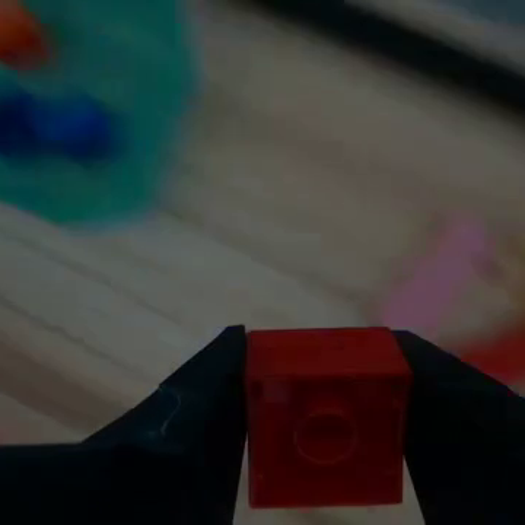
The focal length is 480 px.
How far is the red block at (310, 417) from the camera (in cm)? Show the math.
Actual size: about 2.9 cm
Opposite edges: (247, 419), (405, 415)
Size in pixels = sqrt((405 - 247)^2 + (419 - 415)^2) = 158 px
Distance = focal length * actual size / size in pixels = 480 * 2.9 / 158 = 8.8 cm
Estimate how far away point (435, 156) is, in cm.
26.5
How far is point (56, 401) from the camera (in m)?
0.290
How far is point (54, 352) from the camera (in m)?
0.289
